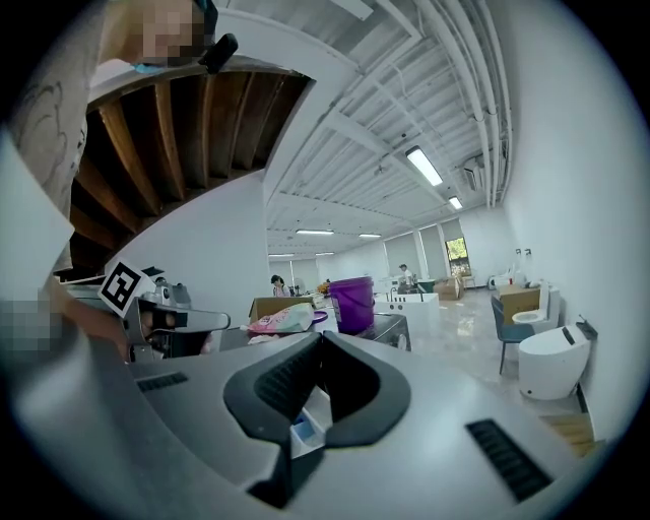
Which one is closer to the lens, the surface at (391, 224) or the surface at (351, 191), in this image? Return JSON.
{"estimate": "surface at (351, 191)"}
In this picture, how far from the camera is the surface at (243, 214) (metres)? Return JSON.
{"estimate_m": 1.60}
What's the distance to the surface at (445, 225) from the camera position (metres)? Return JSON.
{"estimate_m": 4.17}
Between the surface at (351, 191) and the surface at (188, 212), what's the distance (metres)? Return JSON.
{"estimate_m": 2.66}
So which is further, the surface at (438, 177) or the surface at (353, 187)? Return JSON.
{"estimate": "surface at (353, 187)"}
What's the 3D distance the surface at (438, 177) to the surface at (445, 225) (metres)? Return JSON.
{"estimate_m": 3.18}
